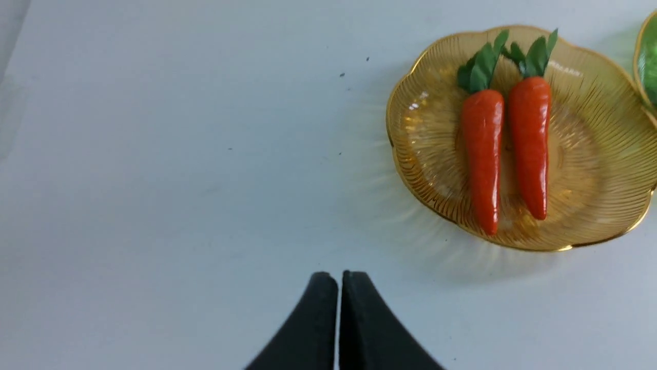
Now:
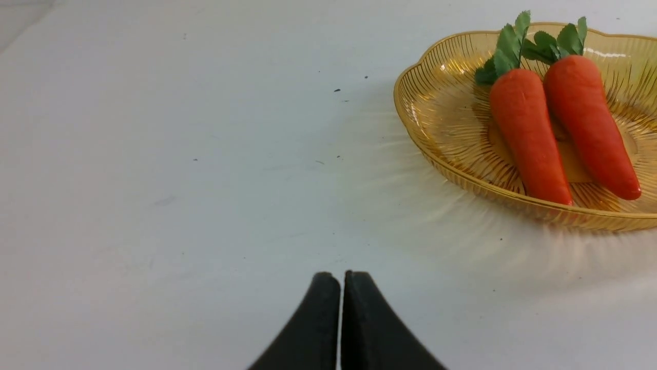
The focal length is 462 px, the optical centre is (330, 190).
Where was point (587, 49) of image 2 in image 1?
[551, 62]
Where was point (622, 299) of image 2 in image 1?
[513, 290]
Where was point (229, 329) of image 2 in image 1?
[264, 299]
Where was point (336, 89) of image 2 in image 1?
[342, 73]
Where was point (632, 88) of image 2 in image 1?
[579, 98]
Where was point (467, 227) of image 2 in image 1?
[425, 228]
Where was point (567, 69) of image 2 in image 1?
[525, 94]
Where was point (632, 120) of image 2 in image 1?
[569, 132]
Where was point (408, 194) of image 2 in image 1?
[387, 195]
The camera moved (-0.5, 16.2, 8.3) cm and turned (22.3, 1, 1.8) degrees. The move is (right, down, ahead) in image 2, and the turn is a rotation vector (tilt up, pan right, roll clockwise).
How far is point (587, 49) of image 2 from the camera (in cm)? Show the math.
Match in image 1: (551, 62)
Lens distortion: small
With the camera's turn undone = (551, 62) rotated by (-22.3, -1, -1.8) degrees = (533, 239)
Parallax in y = 239 − 49 = 190 px
Pixels from centre = 239 − 190 = 49 px
Depth = (focal length × move down − pixels from centre × move ahead) / parallax = (462 × 16.2 − 49 × 8.3) / 190 = (7484.4 − 406.7) / 190 = 7077.7 / 190 = 37.3 cm
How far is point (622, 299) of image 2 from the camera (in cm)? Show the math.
Match in image 1: (513, 290)
Lens distortion: small
With the camera's turn undone = (513, 290) rotated by (-22.3, -1, -1.8) degrees = (543, 498)
Parallax in y = 498 − 299 = 199 px
Pixels from centre = 498 − 190 = 308 px
Depth = (focal length × move down − pixels from centre × move ahead) / parallax = (462 × 16.2 − 308 × 8.3) / 199 = (7484.4 − 2556.4) / 199 = 4928 / 199 = 24.8 cm
